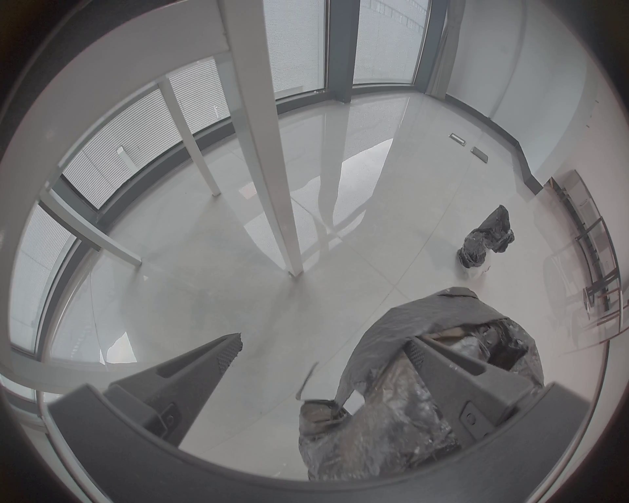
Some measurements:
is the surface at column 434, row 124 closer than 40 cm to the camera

No.

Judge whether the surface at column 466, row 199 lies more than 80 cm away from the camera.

No.

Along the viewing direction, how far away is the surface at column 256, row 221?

43.0 cm.

